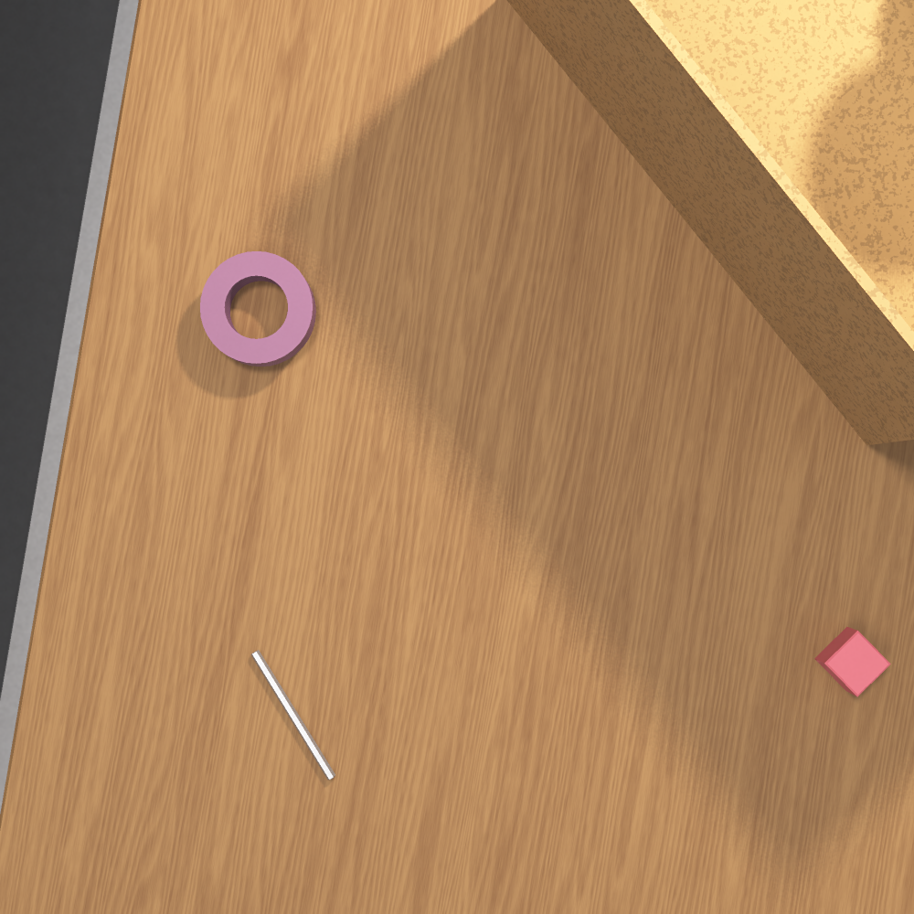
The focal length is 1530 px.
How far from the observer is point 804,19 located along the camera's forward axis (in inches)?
31.19

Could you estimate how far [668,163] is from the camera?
744mm

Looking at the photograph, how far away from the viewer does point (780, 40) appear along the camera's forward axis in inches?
31.18

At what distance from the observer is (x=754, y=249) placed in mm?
719

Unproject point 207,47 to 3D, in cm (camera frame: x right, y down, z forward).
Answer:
(-12.9, -21.2, 79.5)

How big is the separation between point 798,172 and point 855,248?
49 millimetres

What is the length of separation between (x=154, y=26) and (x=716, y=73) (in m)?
0.292

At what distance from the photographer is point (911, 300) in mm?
789

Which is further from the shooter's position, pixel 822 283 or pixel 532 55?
pixel 532 55

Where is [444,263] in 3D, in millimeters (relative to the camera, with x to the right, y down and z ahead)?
(-6, -100, 792)

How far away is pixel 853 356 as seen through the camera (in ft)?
2.298

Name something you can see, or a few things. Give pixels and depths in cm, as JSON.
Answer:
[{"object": "cube", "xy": [852, 661], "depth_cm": 76.3}]

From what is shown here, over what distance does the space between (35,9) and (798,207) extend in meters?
1.035

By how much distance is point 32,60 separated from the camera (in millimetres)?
1463

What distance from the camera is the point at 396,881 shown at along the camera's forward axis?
2.572ft

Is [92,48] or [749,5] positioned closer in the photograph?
[749,5]

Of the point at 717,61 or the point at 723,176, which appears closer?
the point at 723,176

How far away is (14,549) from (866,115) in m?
1.154
